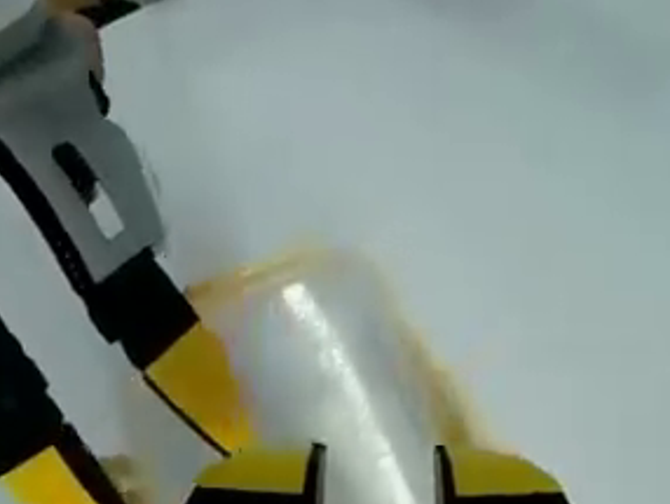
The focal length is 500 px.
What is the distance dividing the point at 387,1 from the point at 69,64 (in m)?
0.406

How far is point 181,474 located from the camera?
21.6 centimetres

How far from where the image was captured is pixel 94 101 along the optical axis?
107mm

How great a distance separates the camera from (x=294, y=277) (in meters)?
0.271

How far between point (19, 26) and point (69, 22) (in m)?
0.022

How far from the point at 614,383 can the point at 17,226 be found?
421 mm

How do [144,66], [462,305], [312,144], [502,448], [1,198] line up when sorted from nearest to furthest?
[502,448], [462,305], [312,144], [1,198], [144,66]

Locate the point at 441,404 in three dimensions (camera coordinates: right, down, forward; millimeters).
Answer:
(48, 70, 217)

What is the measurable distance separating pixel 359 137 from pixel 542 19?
0.223 metres

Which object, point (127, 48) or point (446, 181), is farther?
point (127, 48)

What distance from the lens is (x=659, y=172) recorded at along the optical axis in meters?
0.268

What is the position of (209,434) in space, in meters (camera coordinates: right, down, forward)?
(-0.034, 0.048, 0.123)

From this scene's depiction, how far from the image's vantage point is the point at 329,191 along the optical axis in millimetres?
302

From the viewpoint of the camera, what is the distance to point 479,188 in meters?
0.285

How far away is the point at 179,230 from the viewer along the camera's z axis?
0.304m

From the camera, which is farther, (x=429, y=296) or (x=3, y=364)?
(x=429, y=296)

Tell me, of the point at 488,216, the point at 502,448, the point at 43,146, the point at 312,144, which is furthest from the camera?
the point at 312,144

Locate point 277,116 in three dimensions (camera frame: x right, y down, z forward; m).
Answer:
(-0.043, -0.099, 0.354)

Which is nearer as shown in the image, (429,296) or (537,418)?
(537,418)

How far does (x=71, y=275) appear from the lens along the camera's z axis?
0.380 feet

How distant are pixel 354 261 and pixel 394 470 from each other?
0.374ft

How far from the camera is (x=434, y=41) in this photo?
38.4cm

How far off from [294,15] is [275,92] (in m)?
0.129
